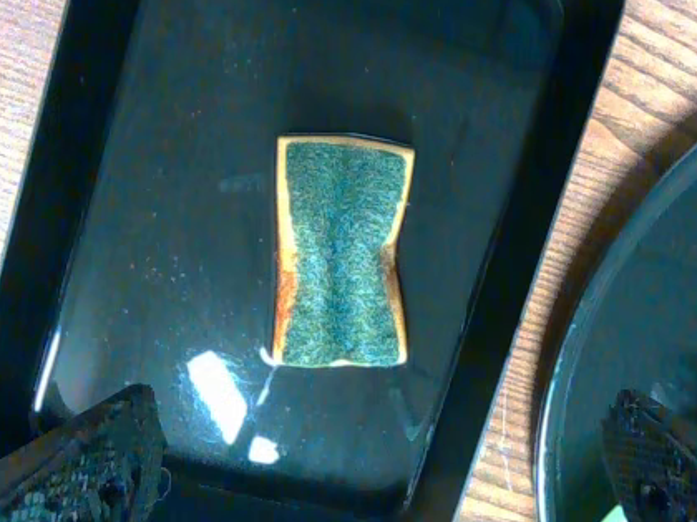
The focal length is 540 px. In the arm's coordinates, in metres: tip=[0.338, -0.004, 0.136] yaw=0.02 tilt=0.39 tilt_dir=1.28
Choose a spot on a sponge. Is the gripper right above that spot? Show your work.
Sponge: at (344, 251)
Spot straight below the gripper: (342, 284)
Offset right in the image ≈ 0.000 m
Offset up in the image ≈ 0.014 m
Image right, in the arm's axes = (cos(yaw), sin(yaw)) = (cos(0.02), sin(0.02)) = (1.000, 0.020)
Image up, in the arm's axes = (-sin(yaw), cos(yaw)) = (-0.020, 1.000)
Move = offset right · image right + offset up · image up = 0.000 · (1.000, 0.020) + 0.014 · (-0.020, 1.000) = (0.000, 0.014) m
New position = tip + move = (0.338, -0.004) + (0.000, 0.014) = (0.338, 0.010) m
Distance to move = √(0.000² + 0.014²) = 0.014 m
Lined up (within 0.02 m)? 0.014 < 0.02, so yes
